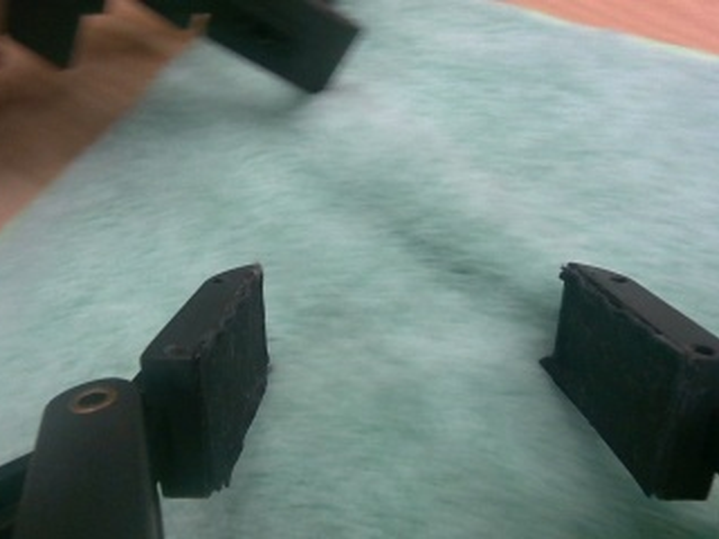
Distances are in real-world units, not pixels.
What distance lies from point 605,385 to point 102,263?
5.08 inches

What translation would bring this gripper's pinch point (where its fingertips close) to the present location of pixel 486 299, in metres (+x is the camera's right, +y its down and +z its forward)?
(0.019, -0.001, 0.004)

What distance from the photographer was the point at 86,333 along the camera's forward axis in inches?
4.99

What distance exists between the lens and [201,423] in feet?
0.217

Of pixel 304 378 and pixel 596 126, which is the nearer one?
pixel 304 378

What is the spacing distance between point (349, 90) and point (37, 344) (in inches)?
4.62

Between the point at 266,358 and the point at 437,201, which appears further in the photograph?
the point at 437,201

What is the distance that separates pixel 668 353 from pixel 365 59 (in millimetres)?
139

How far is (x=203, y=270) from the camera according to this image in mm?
130

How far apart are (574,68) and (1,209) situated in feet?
0.613

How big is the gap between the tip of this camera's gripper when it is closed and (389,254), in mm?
19

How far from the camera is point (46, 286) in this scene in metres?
0.136

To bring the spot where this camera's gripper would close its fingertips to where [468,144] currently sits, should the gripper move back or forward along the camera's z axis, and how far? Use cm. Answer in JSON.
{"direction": "forward", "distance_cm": 3.0}

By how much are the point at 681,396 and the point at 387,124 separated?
11.1 cm

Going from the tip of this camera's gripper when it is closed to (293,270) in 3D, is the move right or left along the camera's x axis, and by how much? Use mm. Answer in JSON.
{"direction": "left", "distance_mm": 28}

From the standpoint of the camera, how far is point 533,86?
151mm

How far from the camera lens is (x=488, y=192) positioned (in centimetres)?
13.2

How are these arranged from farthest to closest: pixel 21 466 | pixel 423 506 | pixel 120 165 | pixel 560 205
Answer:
pixel 120 165, pixel 560 205, pixel 423 506, pixel 21 466

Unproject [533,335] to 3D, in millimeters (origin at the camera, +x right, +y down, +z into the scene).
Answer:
(40, 15, 110)

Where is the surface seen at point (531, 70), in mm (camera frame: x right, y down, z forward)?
(55, -64, 155)

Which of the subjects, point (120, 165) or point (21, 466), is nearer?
point (21, 466)

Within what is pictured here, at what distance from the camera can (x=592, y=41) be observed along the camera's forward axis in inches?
6.24

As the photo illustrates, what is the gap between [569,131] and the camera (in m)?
0.140

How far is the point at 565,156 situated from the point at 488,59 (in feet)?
0.156

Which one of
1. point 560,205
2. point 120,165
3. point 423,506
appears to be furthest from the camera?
point 120,165

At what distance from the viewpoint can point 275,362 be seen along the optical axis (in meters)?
0.111

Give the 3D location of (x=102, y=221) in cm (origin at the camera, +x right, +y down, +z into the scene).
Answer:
(-7.7, -1.4, 14.7)
